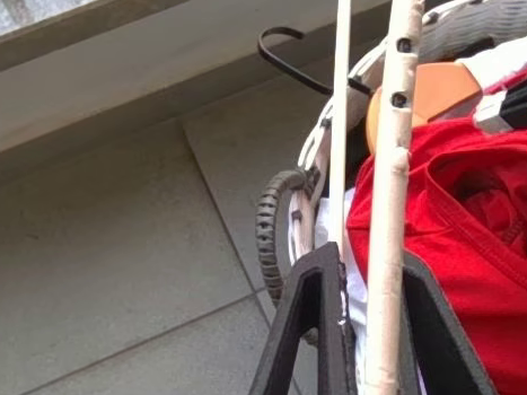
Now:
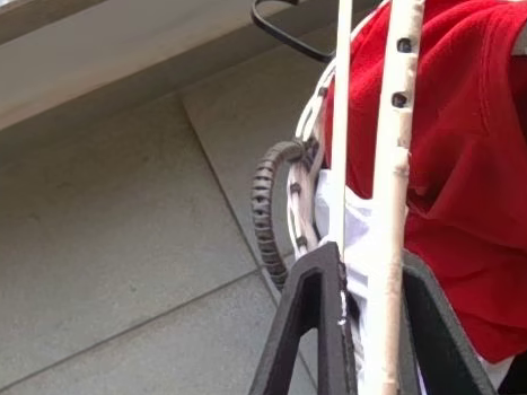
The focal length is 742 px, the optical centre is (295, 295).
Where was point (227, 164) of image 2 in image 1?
[226, 190]
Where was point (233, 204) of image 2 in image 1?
[230, 230]
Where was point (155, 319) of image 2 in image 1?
[150, 341]
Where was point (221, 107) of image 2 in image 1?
[221, 134]
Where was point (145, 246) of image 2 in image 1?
[142, 268]
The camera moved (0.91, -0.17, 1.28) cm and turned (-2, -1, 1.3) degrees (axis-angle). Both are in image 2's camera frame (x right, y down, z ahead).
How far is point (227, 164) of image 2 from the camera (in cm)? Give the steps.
In image 1: (226, 190)
Lens distortion: small
Without the rotation = (226, 190) rotated by (2, 1, -1.3) degrees = (236, 165)
Parallax in x = 236 − 227 = 9 px, too small to triangulate
Estimated depth ≈ 89.7 cm
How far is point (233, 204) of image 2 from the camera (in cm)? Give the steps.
In image 1: (230, 230)
Lens distortion: small
Without the rotation = (230, 230) rotated by (2, 1, -1.3) degrees = (241, 205)
Parallax in x = 241 − 233 = 8 px, too small to triangulate
Estimated depth ≈ 89.2 cm
